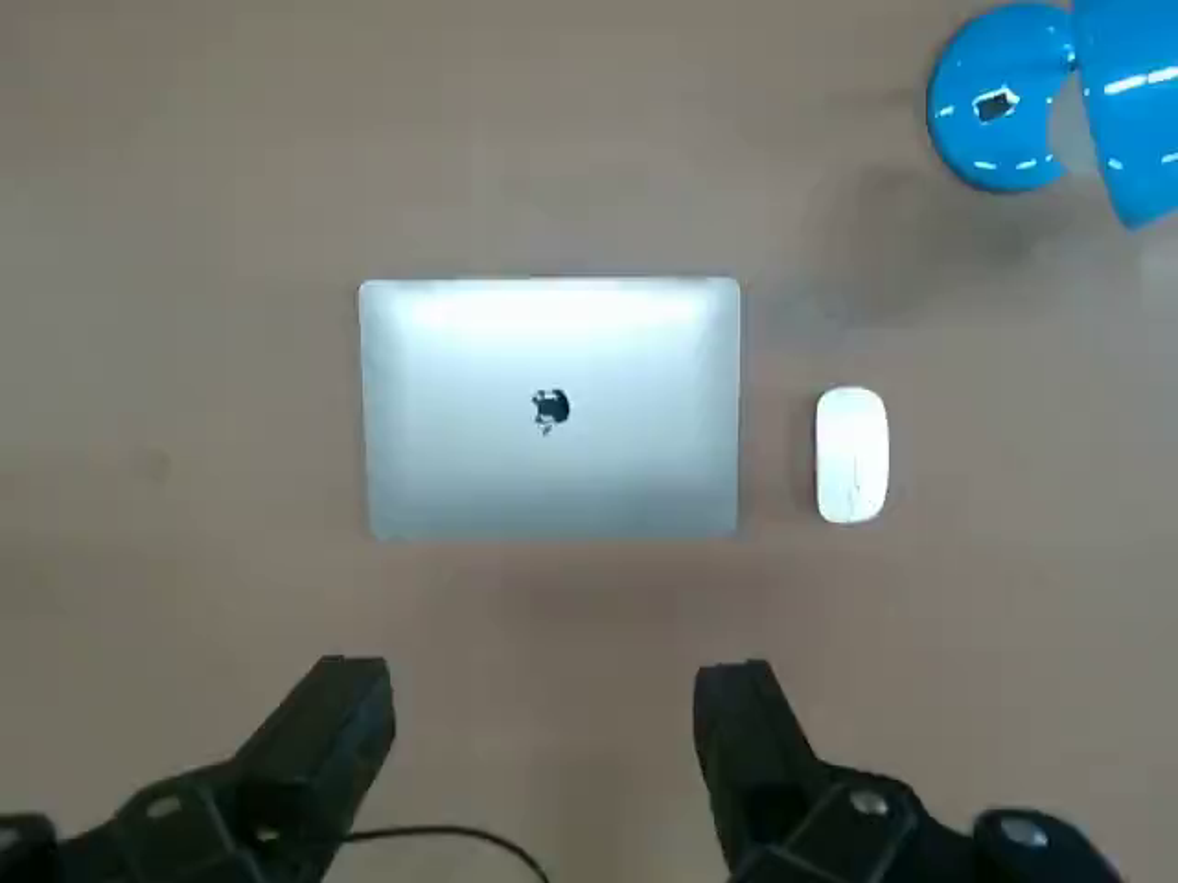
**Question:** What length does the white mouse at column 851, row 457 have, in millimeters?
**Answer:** 113 mm

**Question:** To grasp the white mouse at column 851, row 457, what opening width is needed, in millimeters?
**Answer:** 60 mm

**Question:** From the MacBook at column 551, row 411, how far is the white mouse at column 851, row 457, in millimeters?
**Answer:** 247 mm

